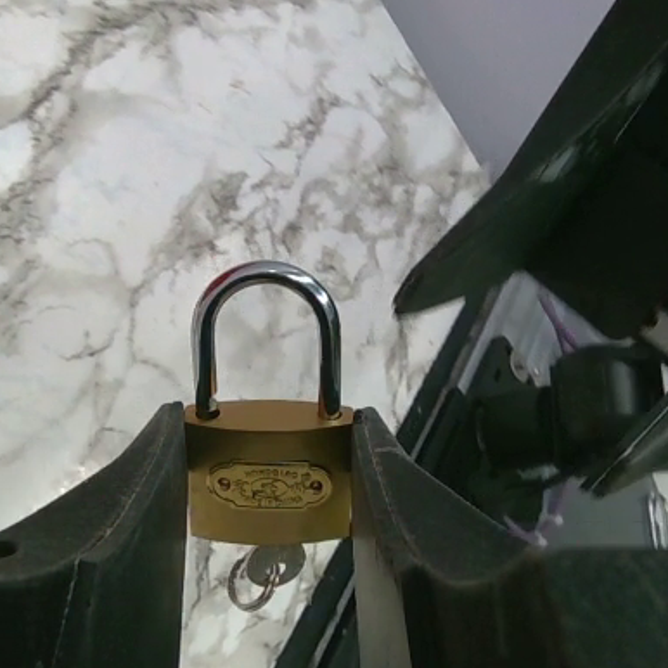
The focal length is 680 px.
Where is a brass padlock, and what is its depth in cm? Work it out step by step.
Position in the image: (267, 459)
Edge pixels: (269, 262), (269, 544)
Span in the image = 544 - 262 = 282 px
Physical span ≈ 6.2 cm
Distance = focal length * physical span / span in the image = 680 * 6.2 / 282 = 15.0 cm
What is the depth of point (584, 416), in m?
0.461
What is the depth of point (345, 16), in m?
0.580
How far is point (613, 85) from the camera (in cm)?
17.8
